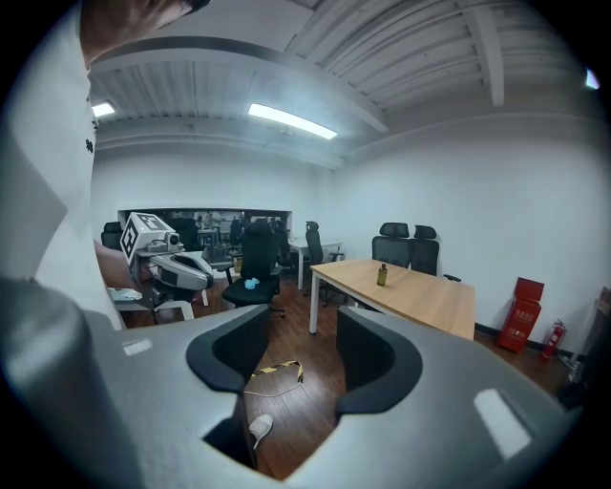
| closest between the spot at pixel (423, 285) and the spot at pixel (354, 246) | the spot at pixel (423, 285) |
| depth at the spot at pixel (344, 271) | 1.0 m |
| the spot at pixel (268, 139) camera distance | 1.8 m |
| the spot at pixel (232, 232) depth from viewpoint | 2.3 m |
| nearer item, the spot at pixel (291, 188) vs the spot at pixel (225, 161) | the spot at pixel (225, 161) |
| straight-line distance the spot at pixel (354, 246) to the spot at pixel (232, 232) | 2.1 m |
